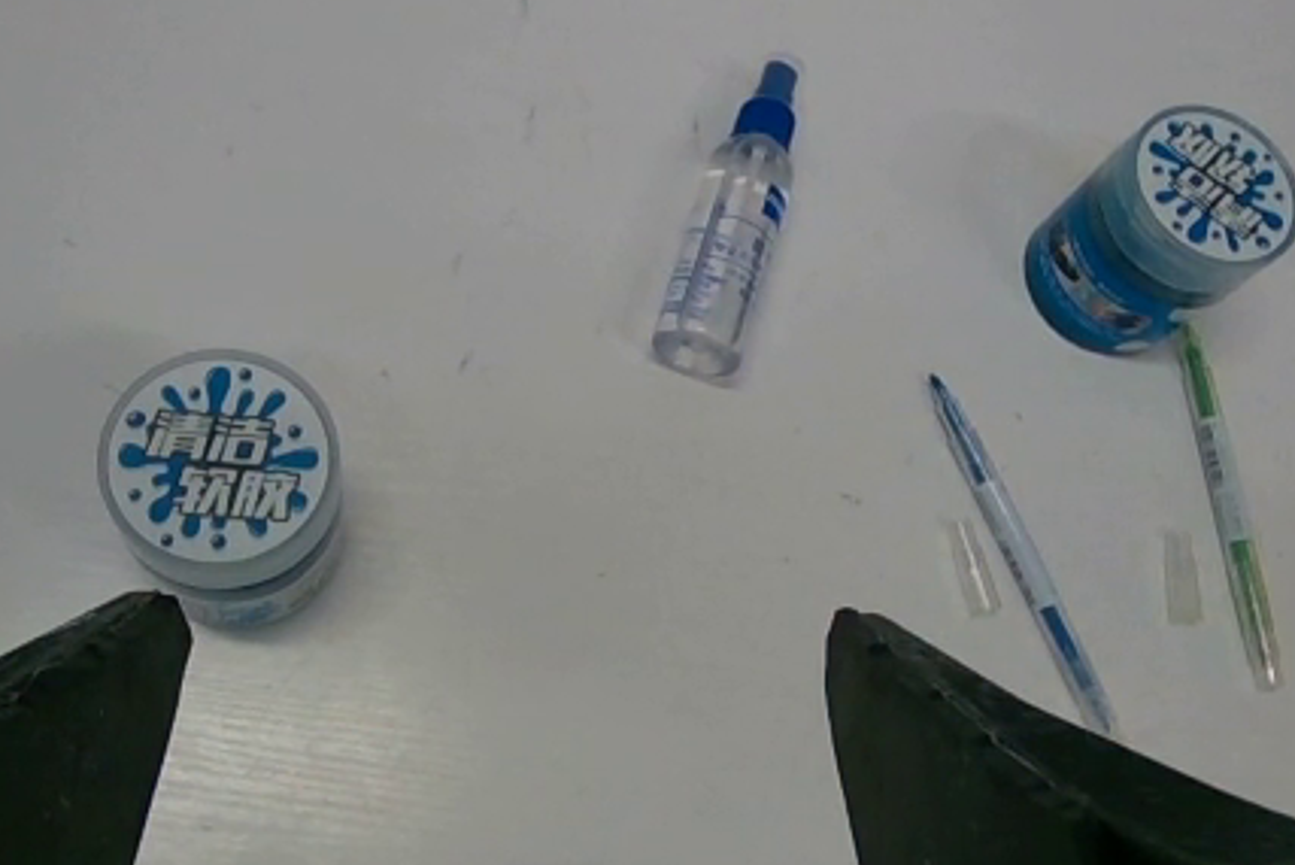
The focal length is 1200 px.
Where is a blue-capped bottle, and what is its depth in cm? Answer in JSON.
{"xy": [738, 213], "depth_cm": 41.3}
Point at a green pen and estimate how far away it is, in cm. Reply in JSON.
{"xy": [1208, 426], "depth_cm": 44.6}
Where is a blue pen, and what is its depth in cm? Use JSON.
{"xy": [1026, 569], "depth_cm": 41.8}
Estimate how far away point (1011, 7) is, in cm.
50.2
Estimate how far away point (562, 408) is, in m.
0.414
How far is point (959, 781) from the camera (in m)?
0.101
